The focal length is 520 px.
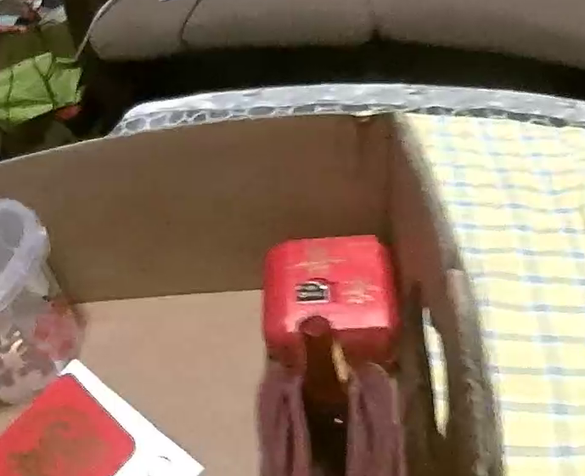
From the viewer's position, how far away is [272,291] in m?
0.300

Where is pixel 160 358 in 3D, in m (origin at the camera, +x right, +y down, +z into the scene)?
(-0.089, 0.080, 0.337)

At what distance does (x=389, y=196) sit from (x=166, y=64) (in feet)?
3.008

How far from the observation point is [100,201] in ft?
1.065

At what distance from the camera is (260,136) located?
0.984 feet

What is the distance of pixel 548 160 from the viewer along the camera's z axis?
0.484 m

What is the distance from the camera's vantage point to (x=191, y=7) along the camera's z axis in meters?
1.022

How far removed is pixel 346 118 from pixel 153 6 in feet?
3.054

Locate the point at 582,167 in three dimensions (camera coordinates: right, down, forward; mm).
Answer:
(295, -88, 475)

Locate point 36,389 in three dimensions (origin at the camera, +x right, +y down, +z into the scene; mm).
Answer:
(-175, 98, 314)

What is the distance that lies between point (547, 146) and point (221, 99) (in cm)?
37.5

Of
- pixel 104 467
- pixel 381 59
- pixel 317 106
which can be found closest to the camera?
pixel 104 467

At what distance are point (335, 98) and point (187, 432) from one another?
1.412 ft

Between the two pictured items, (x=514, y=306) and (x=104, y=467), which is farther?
(x=514, y=306)

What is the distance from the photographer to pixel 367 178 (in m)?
0.315

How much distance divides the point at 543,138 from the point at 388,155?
1.018 ft

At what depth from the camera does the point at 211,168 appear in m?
0.313

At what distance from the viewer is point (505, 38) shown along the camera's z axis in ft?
3.150

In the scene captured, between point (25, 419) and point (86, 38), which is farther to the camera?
point (86, 38)

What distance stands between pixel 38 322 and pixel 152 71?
0.936 m

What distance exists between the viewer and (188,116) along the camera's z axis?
23.44 inches

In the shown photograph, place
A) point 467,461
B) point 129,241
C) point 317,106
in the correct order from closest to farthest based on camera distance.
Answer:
point 467,461, point 129,241, point 317,106
